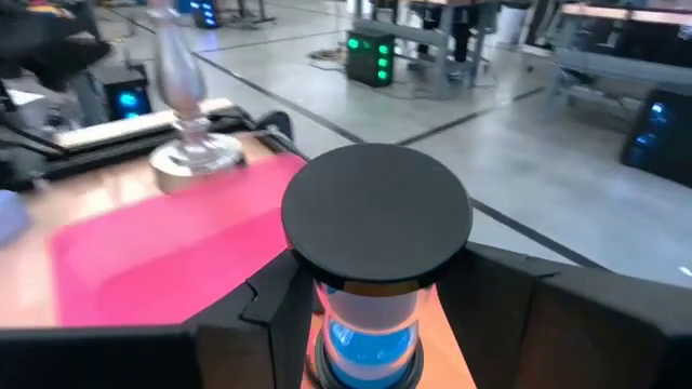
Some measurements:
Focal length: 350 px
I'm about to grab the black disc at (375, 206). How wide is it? roughly 0.045 meters
